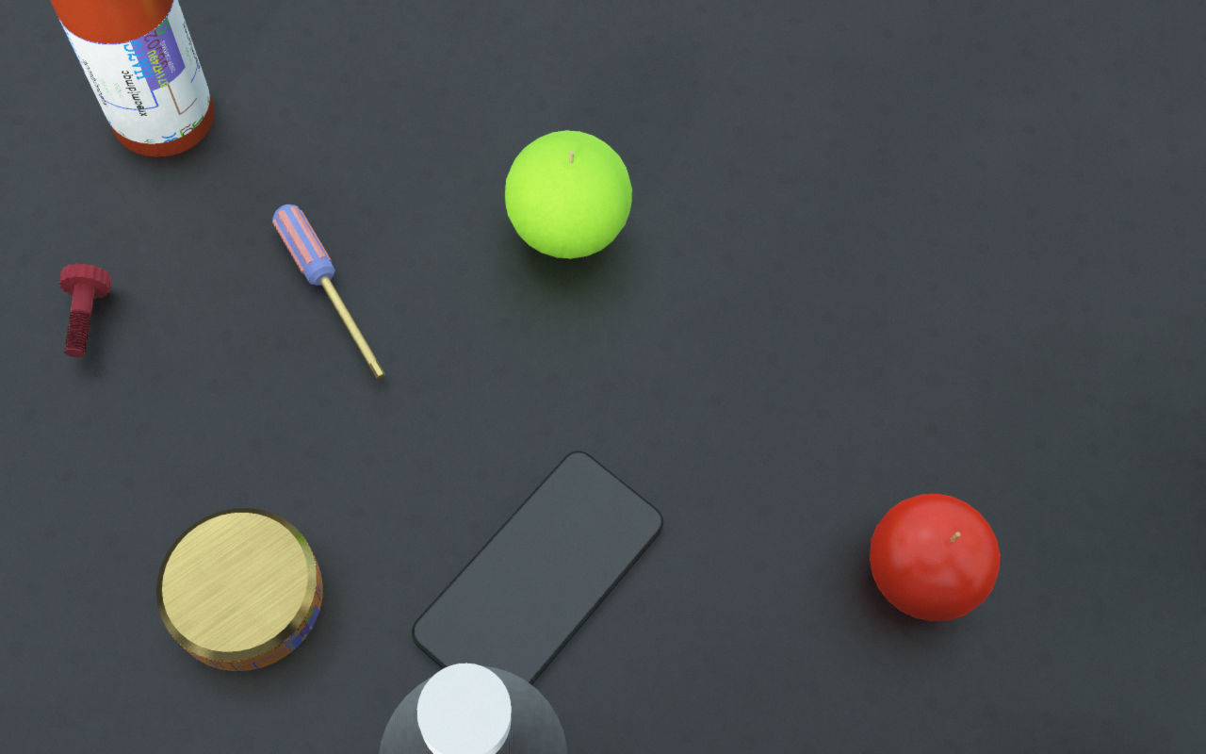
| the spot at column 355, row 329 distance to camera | 0.781 metres. |
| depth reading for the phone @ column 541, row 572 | 0.730 metres. |
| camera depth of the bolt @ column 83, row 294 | 0.771 metres. |
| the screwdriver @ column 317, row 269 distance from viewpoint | 0.790 metres. |
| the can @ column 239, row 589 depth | 0.688 metres. |
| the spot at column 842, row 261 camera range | 0.839 metres. |
